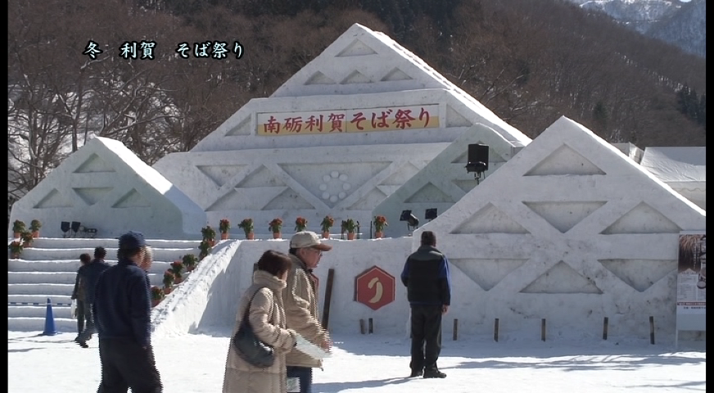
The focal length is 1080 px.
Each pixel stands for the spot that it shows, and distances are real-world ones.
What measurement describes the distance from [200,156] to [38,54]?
14588 millimetres

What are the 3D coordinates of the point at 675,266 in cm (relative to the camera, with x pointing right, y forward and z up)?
(459, 1552, -101)

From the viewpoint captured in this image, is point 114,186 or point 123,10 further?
point 123,10

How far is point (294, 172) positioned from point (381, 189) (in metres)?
2.08

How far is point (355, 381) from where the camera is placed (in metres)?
11.3

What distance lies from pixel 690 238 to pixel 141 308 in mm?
9886

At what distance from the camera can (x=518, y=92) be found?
4925cm

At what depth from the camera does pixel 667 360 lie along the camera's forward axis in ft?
44.8

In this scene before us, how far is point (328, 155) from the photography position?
23797 mm

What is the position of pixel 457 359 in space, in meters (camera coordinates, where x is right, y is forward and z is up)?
(1.31, 14.05, -2.12)

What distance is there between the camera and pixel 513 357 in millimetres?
14305

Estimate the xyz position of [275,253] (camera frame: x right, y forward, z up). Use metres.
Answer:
(-0.54, 7.12, -0.38)

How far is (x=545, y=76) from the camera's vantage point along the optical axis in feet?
187

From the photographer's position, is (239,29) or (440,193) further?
(239,29)

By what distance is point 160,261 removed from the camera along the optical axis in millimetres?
18766

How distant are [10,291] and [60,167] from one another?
467 cm

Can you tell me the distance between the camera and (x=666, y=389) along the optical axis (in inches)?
415

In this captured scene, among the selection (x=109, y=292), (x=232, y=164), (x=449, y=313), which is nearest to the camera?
(x=109, y=292)

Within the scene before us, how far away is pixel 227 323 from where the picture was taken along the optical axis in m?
18.0

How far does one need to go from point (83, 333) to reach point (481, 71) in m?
36.1

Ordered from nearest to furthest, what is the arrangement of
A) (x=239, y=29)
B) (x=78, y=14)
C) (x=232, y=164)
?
1. (x=232, y=164)
2. (x=78, y=14)
3. (x=239, y=29)

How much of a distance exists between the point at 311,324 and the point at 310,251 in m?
0.55

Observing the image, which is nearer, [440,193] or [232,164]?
[440,193]
